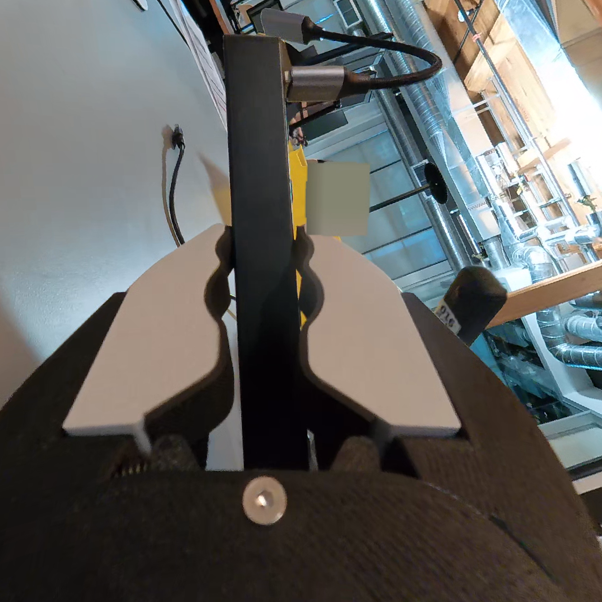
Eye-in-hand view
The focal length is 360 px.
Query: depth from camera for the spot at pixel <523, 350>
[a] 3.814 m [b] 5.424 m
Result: b
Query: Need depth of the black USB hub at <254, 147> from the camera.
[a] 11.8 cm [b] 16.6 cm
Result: a
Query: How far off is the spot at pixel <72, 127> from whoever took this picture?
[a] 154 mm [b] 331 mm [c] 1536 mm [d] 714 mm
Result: a
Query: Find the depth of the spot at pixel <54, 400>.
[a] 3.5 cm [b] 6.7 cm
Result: b
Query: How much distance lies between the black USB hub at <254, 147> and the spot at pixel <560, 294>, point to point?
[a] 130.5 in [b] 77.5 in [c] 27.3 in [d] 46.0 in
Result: a
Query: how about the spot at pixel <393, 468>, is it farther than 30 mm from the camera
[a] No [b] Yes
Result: b
